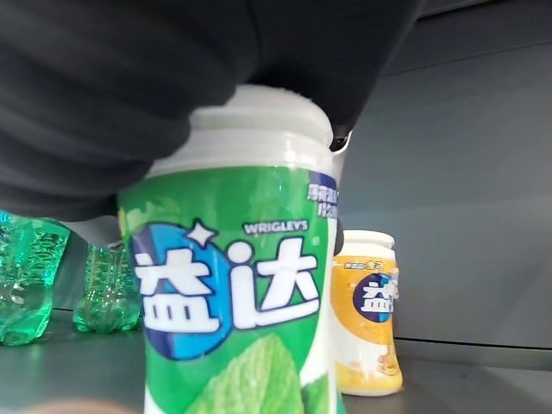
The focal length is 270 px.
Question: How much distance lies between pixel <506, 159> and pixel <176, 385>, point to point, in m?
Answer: roughly 0.35 metres

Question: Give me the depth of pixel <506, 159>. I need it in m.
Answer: Pixel <506, 159> sits about 0.27 metres away.

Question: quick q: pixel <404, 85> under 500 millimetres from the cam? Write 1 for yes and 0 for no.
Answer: 1

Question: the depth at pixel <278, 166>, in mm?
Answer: 61 millimetres, roughly.

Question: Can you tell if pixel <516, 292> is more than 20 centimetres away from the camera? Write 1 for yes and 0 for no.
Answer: 1

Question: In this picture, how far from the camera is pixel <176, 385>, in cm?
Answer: Depth: 6 centimetres.

